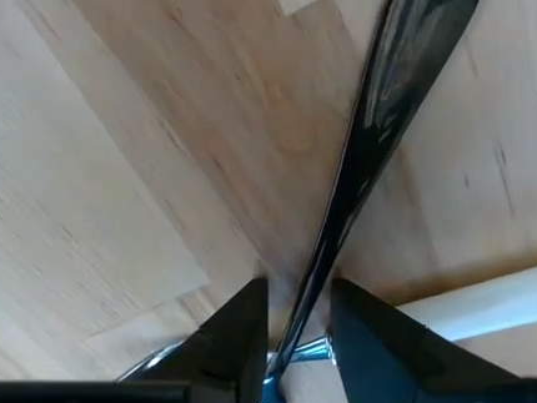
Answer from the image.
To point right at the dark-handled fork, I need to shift 18 millimeters to the right and 65 millimeters up.
